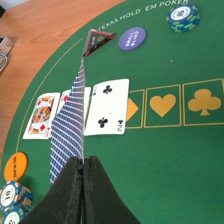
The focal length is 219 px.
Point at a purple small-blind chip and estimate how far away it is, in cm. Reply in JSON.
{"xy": [132, 38], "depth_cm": 35.4}
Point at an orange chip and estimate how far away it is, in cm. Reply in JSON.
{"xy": [15, 166], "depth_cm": 34.9}
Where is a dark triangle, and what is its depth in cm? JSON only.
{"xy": [96, 41], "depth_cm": 39.6}
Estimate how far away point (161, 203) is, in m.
0.213
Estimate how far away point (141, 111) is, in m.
0.278
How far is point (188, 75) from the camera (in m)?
0.268
